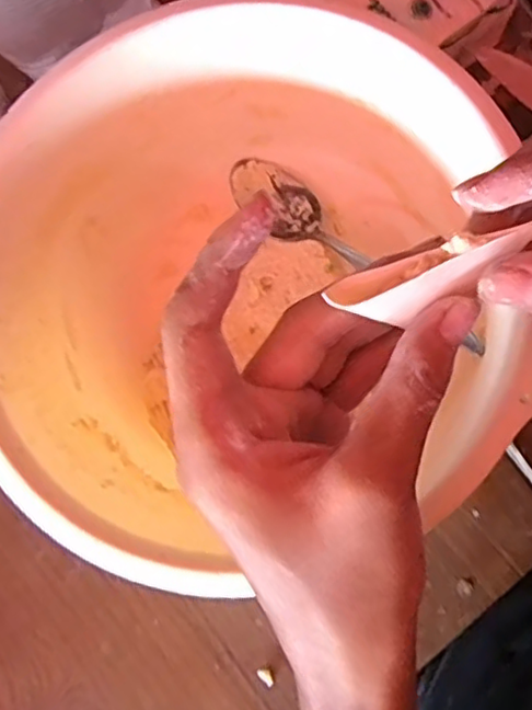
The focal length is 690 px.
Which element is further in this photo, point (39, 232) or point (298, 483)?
point (39, 232)

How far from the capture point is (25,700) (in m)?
0.391

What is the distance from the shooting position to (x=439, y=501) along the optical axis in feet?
0.846

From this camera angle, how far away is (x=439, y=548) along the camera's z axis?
360 mm

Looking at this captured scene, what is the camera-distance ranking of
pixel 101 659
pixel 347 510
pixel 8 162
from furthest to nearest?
pixel 101 659 > pixel 8 162 > pixel 347 510

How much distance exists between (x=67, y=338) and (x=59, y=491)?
86 millimetres

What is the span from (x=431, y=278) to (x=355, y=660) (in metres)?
0.109

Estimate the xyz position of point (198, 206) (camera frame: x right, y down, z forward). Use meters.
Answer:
(-0.036, -0.085, 0.391)

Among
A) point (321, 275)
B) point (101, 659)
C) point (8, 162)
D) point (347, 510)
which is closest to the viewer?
point (347, 510)

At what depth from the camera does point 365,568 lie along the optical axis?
7.63 inches

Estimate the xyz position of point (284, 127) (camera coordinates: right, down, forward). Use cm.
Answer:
(1.0, -12.7, 37.4)

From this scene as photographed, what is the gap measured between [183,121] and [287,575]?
0.240 meters

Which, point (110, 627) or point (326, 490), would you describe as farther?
point (110, 627)

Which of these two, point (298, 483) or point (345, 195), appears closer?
point (298, 483)

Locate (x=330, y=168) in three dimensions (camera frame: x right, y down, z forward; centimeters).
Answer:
(3.7, -10.6, 37.7)

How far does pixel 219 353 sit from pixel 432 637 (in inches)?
9.02

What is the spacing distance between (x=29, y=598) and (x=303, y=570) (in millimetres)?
242

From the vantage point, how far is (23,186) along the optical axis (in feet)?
1.075

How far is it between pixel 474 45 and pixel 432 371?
0.237 metres

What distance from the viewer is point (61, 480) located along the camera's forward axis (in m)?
0.302

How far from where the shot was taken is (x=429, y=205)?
35.8cm

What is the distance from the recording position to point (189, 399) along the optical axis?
200 mm

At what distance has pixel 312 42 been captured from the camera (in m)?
0.300
